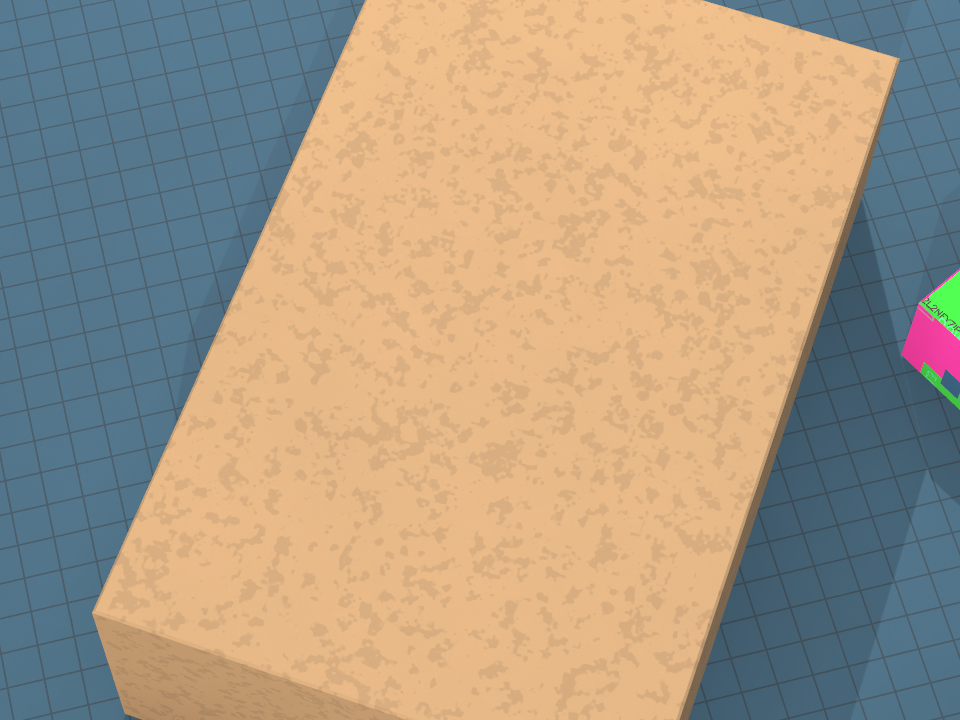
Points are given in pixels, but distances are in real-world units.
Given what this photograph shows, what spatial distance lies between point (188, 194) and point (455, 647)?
0.736 ft

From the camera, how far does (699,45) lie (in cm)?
80.5

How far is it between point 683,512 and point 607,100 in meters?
0.134

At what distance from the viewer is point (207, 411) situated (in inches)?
29.46

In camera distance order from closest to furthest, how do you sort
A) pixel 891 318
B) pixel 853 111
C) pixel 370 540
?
pixel 370 540, pixel 853 111, pixel 891 318

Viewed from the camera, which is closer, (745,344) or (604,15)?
(745,344)

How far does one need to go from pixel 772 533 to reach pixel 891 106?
162mm

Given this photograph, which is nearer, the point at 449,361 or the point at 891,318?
the point at 449,361

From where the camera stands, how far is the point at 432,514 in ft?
2.411

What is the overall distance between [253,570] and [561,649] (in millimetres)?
86

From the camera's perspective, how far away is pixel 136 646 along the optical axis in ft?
2.409

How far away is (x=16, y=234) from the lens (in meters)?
0.869

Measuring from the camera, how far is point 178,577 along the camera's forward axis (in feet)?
2.381

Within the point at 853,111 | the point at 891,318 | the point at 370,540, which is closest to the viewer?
the point at 370,540

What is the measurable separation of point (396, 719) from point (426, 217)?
15.2 cm

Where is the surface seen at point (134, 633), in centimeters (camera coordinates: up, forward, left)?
(-7.4, 72.5, 9.4)

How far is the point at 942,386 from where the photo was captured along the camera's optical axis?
2.765 ft

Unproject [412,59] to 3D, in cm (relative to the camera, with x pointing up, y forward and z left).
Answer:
(9.0, 80.1, 2.0)

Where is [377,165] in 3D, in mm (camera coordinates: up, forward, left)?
(57, 785, 30)

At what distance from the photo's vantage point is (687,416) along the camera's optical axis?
0.749 metres

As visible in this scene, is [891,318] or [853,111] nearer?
[853,111]

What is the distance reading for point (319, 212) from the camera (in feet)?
2.550
